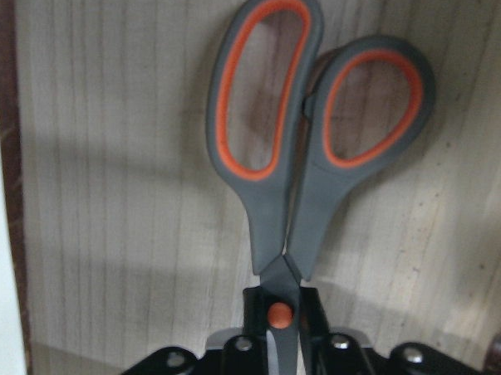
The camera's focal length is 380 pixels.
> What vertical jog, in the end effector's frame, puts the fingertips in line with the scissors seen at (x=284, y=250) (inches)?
Shift 1.2 inches up to line up.
